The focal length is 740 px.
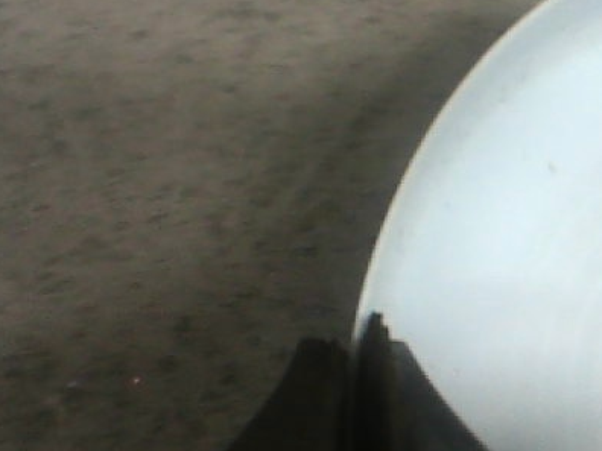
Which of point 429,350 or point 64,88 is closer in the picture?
point 429,350

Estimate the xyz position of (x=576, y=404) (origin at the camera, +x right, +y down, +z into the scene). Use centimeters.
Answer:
(6.3, 4.1, 16.7)

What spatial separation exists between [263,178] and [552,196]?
0.239 ft

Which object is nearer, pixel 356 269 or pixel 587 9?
pixel 587 9

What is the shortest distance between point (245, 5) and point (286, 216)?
0.058m

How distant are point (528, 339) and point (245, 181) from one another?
0.081m

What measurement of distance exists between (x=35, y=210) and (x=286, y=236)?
60 mm

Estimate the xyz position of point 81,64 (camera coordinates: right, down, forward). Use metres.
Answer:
(-0.054, -0.040, 0.190)

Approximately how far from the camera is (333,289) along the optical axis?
197mm

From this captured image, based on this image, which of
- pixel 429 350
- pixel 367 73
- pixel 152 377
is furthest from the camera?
pixel 367 73

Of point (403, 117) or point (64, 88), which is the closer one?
point (64, 88)

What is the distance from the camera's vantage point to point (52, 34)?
0.189 m

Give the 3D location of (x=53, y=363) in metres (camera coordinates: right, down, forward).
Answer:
(-0.056, 0.032, 0.176)

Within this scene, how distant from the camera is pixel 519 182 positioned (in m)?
0.165

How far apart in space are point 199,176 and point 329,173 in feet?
0.113

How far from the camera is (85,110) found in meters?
0.188

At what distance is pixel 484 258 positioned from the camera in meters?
0.162

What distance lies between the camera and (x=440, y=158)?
0.160 m

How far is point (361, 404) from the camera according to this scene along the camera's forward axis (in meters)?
0.114

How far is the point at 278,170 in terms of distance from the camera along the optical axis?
0.196m

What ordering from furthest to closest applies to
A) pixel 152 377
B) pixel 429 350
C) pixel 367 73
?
pixel 367 73 > pixel 152 377 > pixel 429 350

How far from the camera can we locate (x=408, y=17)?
0.213m
